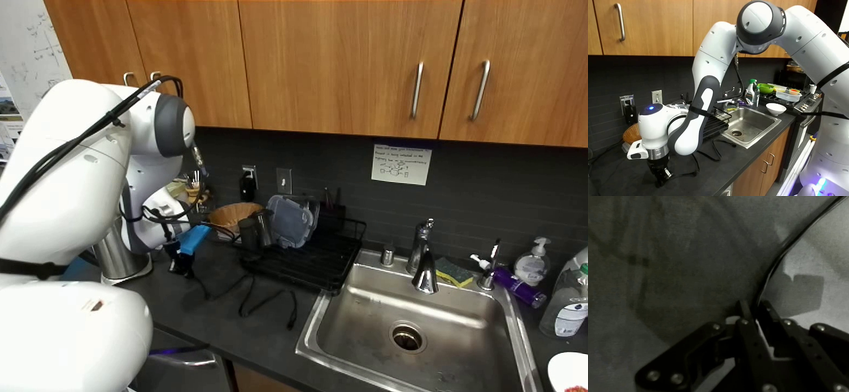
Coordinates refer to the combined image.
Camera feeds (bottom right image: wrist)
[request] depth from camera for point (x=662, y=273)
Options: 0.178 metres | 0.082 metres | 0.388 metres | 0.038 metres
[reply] 0.178 metres
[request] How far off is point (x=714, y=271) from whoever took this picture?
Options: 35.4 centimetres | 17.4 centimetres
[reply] 17.4 centimetres
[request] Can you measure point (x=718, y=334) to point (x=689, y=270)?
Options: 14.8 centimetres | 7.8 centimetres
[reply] 7.8 centimetres
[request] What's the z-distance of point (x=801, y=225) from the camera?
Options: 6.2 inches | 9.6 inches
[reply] 6.2 inches
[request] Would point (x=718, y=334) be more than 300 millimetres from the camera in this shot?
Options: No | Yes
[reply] No
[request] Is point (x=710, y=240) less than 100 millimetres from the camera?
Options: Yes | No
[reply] No
